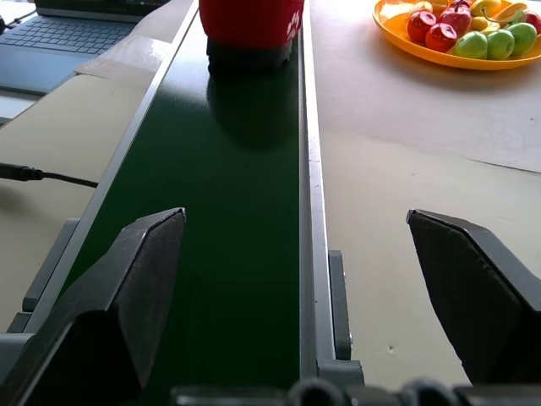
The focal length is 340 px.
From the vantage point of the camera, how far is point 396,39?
34.0 centimetres

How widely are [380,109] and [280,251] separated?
0.216 m

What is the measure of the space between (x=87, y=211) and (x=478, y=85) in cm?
36.0

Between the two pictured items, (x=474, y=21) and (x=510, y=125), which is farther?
(x=474, y=21)

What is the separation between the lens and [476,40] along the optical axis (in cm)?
30.8

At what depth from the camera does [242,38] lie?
186 millimetres

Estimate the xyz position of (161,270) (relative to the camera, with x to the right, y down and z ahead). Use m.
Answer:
(-0.026, 0.016, 0.081)

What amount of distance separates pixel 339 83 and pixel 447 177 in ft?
0.456

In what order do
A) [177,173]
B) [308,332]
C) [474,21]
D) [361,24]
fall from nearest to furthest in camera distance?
[308,332], [177,173], [474,21], [361,24]

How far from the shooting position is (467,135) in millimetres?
270

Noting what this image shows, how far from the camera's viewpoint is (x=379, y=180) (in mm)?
232

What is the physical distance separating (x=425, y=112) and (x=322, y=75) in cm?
10.3

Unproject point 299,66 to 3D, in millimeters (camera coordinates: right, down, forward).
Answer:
(18, -84, 203)

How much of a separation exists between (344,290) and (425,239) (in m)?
0.034

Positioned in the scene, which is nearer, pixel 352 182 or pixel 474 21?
pixel 352 182

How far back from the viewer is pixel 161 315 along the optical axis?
0.080 m

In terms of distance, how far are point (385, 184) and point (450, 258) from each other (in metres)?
0.157

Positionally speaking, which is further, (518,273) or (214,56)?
(214,56)

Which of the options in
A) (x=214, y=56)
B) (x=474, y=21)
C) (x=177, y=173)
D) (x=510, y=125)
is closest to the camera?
(x=177, y=173)

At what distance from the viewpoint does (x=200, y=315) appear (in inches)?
4.21

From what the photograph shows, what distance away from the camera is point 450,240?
0.080m

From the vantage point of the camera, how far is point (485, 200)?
0.735 feet

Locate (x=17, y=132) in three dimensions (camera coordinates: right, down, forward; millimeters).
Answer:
(-195, -56, 255)
